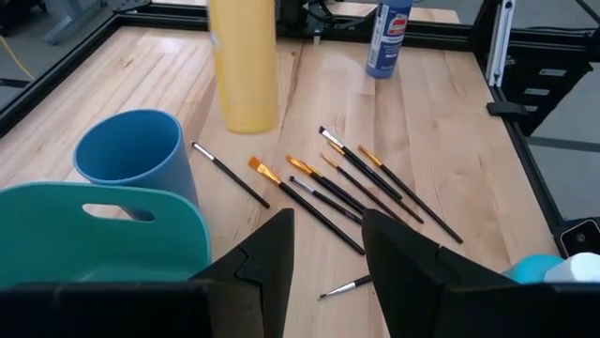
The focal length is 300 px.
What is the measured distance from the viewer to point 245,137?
0.43 m

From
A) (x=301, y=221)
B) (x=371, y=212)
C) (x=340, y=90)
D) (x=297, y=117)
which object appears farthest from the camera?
(x=340, y=90)

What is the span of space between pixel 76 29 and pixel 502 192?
2.94m

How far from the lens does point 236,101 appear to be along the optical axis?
0.790 ft

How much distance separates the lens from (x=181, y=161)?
10.40 inches

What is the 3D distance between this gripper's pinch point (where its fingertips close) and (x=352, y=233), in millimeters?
240

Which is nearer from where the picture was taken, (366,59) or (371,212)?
(371,212)

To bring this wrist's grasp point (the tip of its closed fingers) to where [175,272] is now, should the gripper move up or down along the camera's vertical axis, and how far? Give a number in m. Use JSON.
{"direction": "down", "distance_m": 0.081}

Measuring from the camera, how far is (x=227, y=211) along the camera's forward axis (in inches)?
13.93

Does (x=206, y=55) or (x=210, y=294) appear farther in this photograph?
(x=206, y=55)

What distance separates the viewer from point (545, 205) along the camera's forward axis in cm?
36.5

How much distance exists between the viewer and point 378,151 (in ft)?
1.37

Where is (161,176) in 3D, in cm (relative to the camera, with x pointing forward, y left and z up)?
(24.7, 11.5, -0.4)

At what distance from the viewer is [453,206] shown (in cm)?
36.4

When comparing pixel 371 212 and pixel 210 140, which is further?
pixel 210 140

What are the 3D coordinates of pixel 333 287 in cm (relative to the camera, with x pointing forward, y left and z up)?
(30.1, -3.1, -11.5)

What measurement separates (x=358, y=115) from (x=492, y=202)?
21.5cm

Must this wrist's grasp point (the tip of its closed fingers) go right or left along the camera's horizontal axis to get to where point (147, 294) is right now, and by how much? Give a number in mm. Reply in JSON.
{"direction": "left", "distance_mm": 28}

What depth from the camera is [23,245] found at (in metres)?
0.24

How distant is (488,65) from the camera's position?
528mm

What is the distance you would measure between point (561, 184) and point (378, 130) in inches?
56.57

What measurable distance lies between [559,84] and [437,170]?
0.43 meters

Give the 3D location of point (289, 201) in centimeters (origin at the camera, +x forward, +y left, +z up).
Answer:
(36.4, 1.6, -3.6)

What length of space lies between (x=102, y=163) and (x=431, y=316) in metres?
0.29

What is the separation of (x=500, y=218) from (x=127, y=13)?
30.10 inches

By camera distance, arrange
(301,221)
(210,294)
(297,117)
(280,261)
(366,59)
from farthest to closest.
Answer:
(366,59), (297,117), (301,221), (280,261), (210,294)

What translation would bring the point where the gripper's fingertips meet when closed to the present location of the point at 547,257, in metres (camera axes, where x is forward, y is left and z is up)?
(0.075, -0.140, -0.034)
